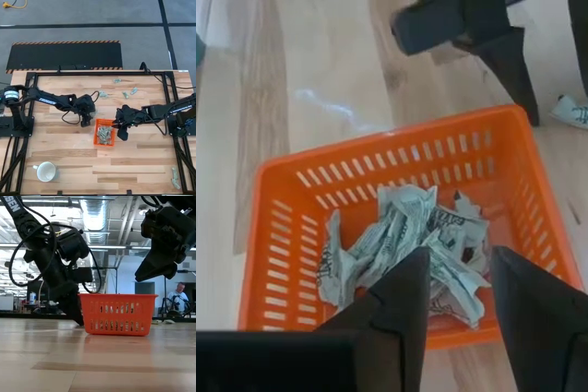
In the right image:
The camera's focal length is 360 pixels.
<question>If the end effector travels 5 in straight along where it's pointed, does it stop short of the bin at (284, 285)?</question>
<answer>no</answer>
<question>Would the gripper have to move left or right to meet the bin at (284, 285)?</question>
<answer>left</answer>
